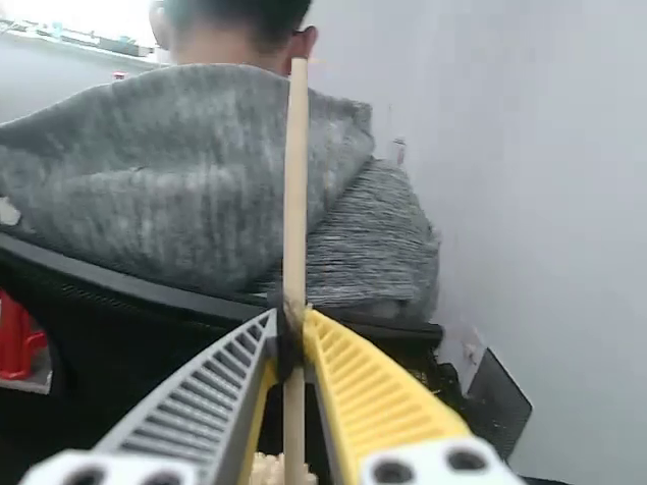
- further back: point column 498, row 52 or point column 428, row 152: point column 428, row 152
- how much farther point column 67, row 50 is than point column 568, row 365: 0.74 meters
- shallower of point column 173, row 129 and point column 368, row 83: point column 173, row 129
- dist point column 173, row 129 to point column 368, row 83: 1.48 meters
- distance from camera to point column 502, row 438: 1.34 meters
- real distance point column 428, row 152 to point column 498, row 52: 0.50 meters
